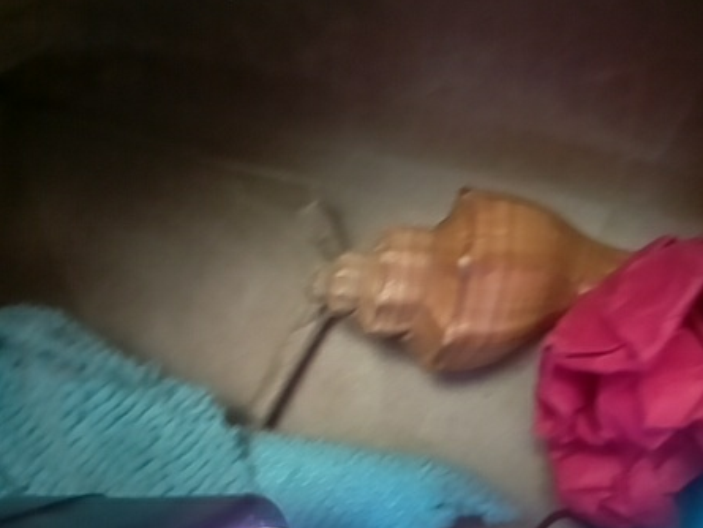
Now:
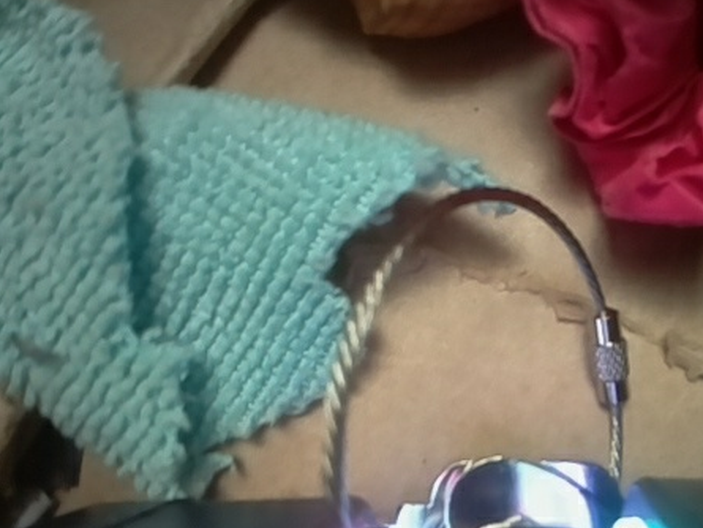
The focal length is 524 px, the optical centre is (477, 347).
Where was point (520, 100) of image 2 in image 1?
[513, 395]
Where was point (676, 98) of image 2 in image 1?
[615, 461]
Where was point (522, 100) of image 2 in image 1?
[515, 395]
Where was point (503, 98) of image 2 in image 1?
[501, 394]
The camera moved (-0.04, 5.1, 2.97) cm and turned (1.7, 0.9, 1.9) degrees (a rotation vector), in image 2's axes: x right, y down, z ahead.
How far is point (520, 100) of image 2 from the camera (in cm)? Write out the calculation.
In image 1: (513, 395)
Lens distortion: small
Corrected for the turn = (513, 395) rotated by (-1.7, -0.9, -1.9) degrees = (507, 410)
Shift in y = 410 - 100 = 310 px
Pixels from centre = 410 - 347 = 63 px
Depth = (focal length * move down - pixels from centre * move ahead) / shift = (524 * 5.1 - 63 * 2.97) / 310 = (2672.4 - 187.11) / 310 = 2485.29 / 310 = 8.0 cm
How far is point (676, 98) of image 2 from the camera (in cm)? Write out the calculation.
In image 1: (615, 461)
Lens distortion: too large to triangulate
Depth ~ 6.0 cm
